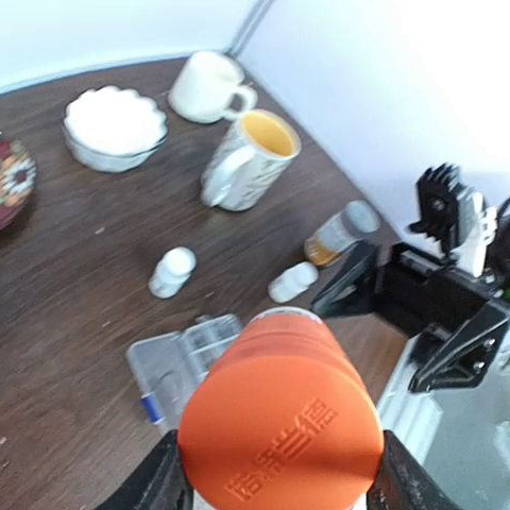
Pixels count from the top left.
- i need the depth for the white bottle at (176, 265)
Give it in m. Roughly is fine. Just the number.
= 0.35
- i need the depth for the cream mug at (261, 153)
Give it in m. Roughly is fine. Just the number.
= 0.41
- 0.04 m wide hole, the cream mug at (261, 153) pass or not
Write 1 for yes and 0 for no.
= 0
